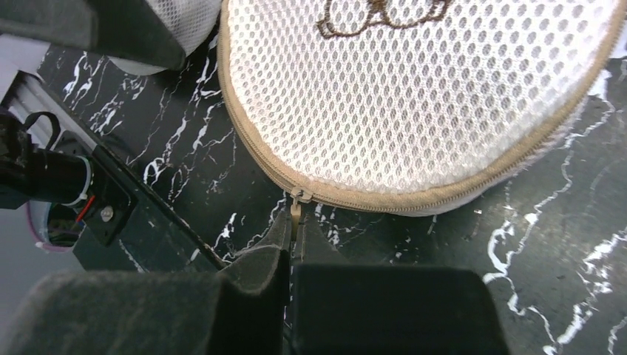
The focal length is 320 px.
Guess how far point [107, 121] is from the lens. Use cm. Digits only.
43.1
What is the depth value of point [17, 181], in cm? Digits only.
31.9
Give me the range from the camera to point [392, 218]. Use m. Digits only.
0.252
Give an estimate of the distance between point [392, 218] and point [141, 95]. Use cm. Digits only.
35.5
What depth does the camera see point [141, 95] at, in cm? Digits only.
41.1
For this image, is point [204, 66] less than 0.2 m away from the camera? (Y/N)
N
